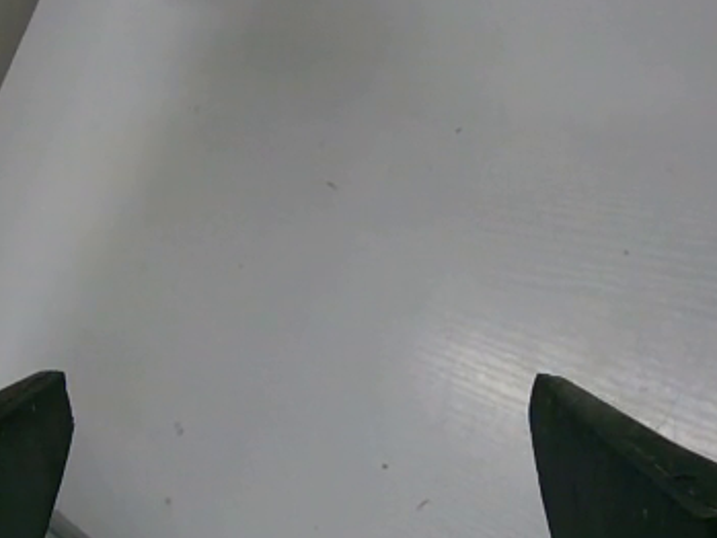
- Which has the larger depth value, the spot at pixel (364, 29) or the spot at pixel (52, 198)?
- the spot at pixel (52, 198)
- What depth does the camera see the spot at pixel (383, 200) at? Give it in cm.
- 41.6 centimeters
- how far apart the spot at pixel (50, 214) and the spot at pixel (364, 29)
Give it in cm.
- 28.9 centimeters
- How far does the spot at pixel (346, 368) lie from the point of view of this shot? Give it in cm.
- 39.5 centimeters
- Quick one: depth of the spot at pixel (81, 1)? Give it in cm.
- 67.8 centimeters
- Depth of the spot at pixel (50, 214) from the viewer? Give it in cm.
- 60.1 centimeters
